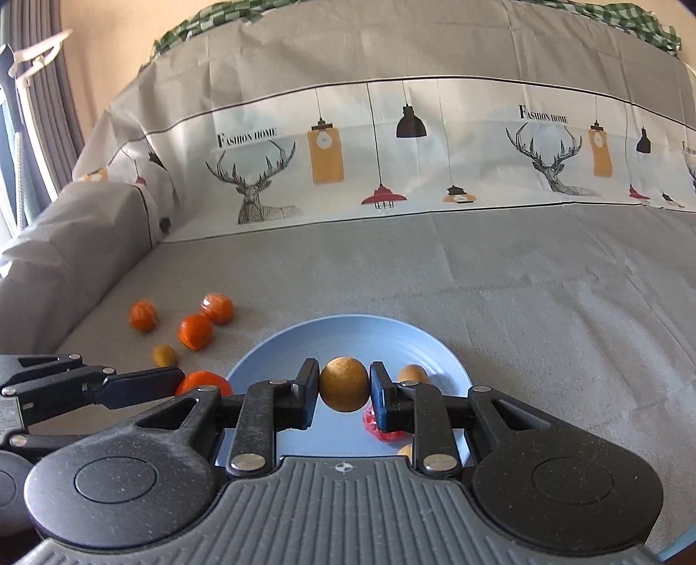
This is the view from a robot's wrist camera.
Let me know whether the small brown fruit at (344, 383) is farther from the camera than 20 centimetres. nope
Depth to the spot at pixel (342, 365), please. Approximately 12.8 centimetres.
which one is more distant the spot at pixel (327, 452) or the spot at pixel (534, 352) It's the spot at pixel (534, 352).
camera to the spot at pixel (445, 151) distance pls Roughly 55.5 centimetres from the viewpoint.
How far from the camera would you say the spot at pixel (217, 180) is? Approximately 61.4 centimetres.
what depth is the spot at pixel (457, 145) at Close to 54.9 centimetres.
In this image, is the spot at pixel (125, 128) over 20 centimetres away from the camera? yep
